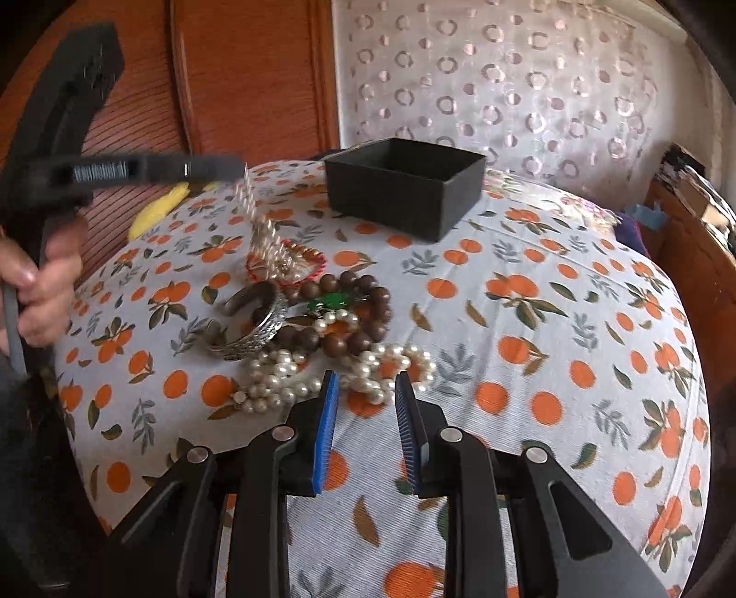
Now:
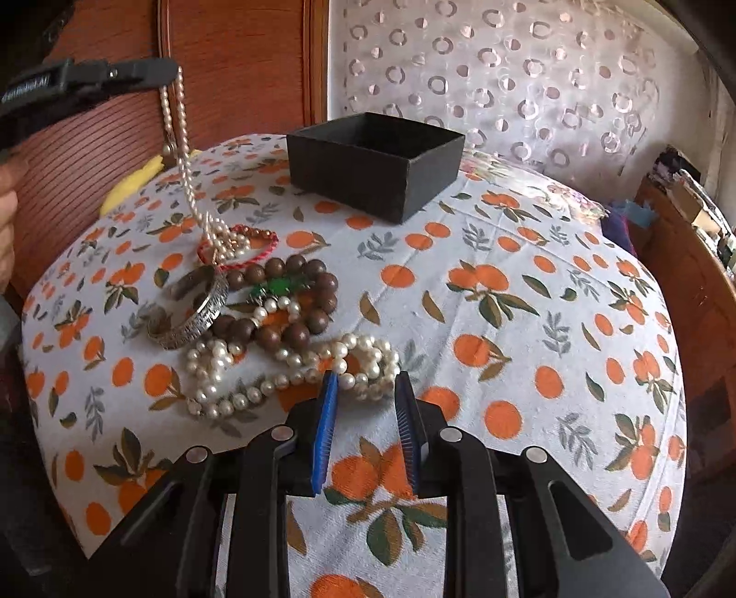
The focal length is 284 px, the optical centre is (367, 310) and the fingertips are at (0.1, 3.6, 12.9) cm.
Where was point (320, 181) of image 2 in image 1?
[358, 204]
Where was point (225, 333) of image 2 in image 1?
[289, 343]
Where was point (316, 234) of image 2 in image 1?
[361, 253]
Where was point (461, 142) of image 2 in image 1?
[483, 163]
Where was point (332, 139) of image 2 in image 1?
[366, 164]
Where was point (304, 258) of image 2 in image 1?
[355, 274]
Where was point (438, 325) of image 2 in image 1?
[482, 330]
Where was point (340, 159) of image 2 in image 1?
[377, 183]
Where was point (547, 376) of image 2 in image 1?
[580, 369]
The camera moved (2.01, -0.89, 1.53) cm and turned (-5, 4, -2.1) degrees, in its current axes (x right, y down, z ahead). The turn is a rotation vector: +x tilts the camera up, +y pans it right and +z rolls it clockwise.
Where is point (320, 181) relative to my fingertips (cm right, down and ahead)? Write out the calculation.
Match in image 1: (358, 204)
Lens distortion: too large to triangulate
Depth ≈ 23.3 cm
Right of the camera ≈ -4.2 cm
Down from the camera ≈ -11.6 cm
From the fingertips = (right, down, depth) - fingertips = (-4.2, -11.6, 23.3) - (0.1, 3.6, 12.9) = (-4.3, -15.2, 10.4) cm
Between the fingers? no
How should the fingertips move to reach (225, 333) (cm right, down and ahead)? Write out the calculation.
Match in image 1: (289, 343)
Lens distortion: too large to triangulate
Depth ≈ 13.5 cm
Right of the camera ≈ -7.4 cm
Down from the camera ≈ 1.2 cm
From the fingertips = (right, down, depth) - fingertips = (-7.4, 1.2, 13.5) - (0.1, 3.6, 12.9) = (-7.5, -2.4, 0.6) cm
Between the fingers? no
